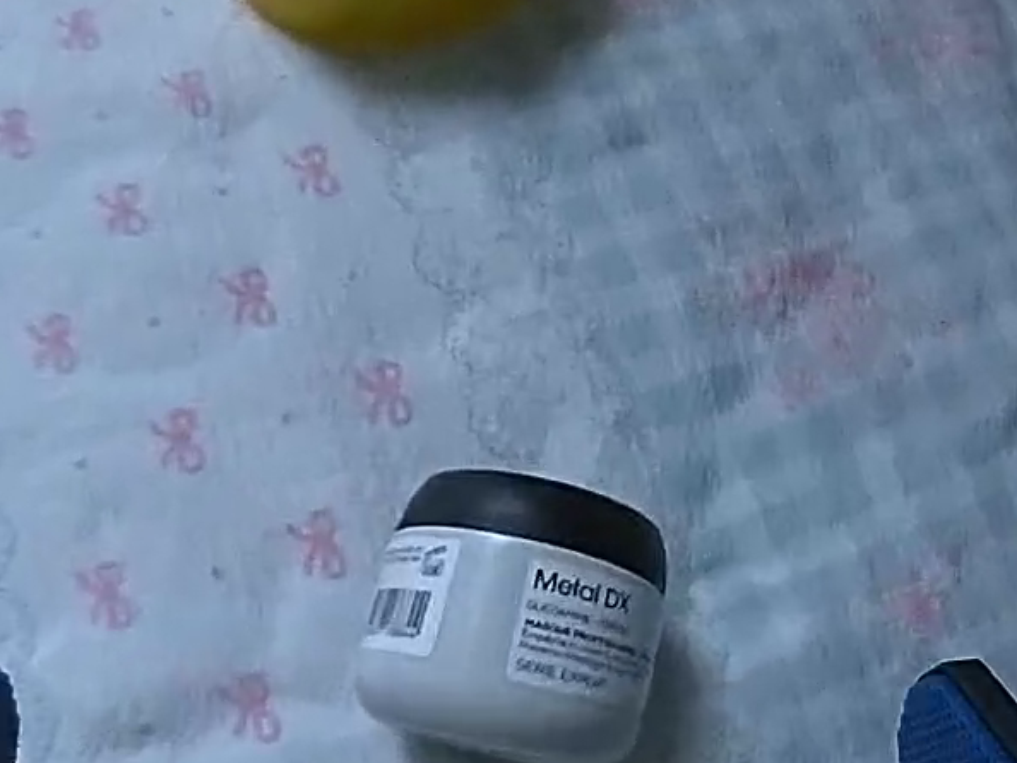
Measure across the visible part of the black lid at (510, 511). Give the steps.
Actual span ≈ 4.6 cm
Edges: (419, 489), (665, 550)
Span in the image = √((665 − 419)² + (550 − 489)²) = 253 px
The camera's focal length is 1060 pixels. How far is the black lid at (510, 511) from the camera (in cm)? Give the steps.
Distance = focal length × actual span / span in the image = 1060 × 4.6 / 253 = 19.3 cm
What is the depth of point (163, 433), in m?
0.222
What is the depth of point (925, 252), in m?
0.253
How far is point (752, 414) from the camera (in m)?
0.235
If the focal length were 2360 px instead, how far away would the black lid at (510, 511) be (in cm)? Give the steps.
Distance = focal length × actual span / span in the image = 2360 × 4.6 / 253 = 42.9 cm
